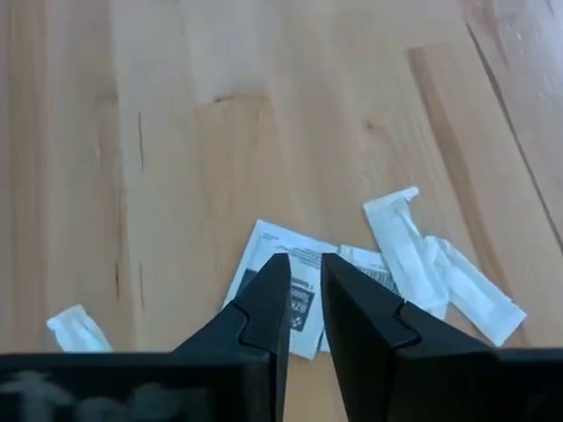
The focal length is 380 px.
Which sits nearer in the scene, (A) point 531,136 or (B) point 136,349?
(B) point 136,349

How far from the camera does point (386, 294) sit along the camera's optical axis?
79mm

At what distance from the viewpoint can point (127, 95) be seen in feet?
0.75

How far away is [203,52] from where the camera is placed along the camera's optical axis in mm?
236

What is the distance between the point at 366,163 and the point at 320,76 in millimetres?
61

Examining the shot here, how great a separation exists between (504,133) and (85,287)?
243mm

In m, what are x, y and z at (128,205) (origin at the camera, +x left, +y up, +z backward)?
(0.083, 0.003, -0.207)

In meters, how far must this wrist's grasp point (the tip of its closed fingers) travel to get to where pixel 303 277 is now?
0.09

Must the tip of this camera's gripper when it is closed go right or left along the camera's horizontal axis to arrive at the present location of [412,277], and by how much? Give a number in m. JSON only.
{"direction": "right", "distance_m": 0.056}

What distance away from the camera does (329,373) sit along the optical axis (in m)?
0.18

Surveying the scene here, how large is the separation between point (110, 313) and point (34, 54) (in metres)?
0.17

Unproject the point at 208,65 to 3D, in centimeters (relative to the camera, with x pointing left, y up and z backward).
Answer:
(4.5, 8.9, -23.3)

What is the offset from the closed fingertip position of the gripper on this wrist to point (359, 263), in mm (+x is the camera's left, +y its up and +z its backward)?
(-30, -8, -85)

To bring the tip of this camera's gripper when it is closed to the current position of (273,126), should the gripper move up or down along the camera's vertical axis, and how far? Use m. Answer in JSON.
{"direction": "up", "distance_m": 0.067}

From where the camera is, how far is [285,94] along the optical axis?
0.740 ft

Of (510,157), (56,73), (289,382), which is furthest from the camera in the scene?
(56,73)

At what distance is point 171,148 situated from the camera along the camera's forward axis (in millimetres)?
217

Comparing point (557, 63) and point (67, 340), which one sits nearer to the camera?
point (67, 340)

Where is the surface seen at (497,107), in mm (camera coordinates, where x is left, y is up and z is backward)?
(-125, 60, -220)

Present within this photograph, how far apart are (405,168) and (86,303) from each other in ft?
0.60

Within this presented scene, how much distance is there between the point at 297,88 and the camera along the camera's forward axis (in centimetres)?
22.6

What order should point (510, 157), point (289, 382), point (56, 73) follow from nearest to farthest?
1. point (289, 382)
2. point (510, 157)
3. point (56, 73)

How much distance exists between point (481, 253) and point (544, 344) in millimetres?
50

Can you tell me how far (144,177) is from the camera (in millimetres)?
211

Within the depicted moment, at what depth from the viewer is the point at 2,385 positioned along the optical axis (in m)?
0.04

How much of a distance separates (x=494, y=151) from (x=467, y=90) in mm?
40

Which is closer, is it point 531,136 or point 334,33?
point 531,136
